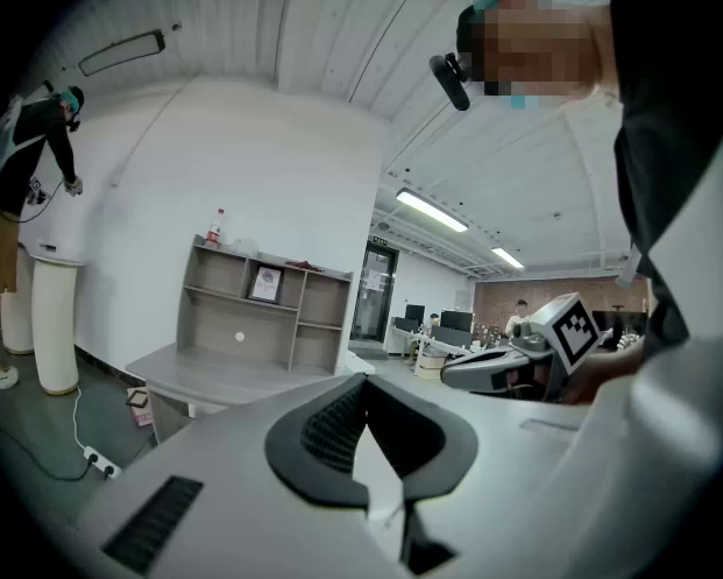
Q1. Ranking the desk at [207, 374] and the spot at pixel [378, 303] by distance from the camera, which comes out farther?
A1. The spot at pixel [378, 303].

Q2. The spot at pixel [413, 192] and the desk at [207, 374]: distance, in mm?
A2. 2275 mm.

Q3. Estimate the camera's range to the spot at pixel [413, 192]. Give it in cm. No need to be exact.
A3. 179 cm.

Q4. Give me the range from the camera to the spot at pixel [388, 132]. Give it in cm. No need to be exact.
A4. 127 cm.

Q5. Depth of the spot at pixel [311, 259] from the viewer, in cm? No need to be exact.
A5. 104 cm.

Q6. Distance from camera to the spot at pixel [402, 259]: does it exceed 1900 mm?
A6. Yes.

